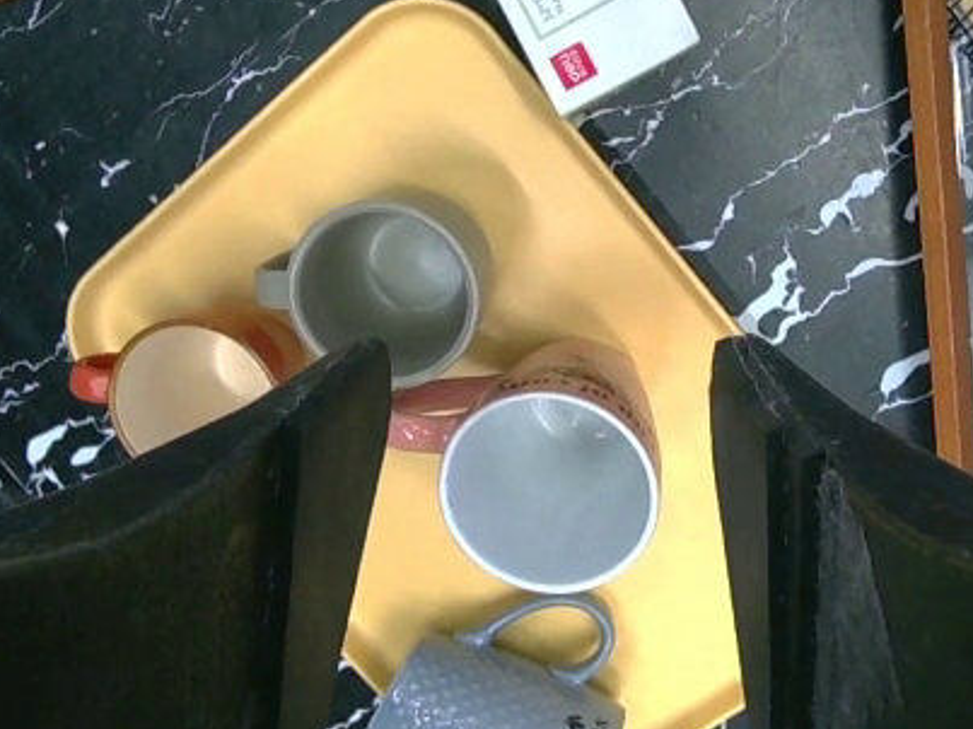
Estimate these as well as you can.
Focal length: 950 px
> State whether the yellow tray @ (418, 97) appears to the left or right of the gripper in the photo.
Left.
> Would the fingertips overshoot the yellow tray @ (418, 97) if the gripper advanced 100 mm? Write 1 for yes and 0 for no.
0
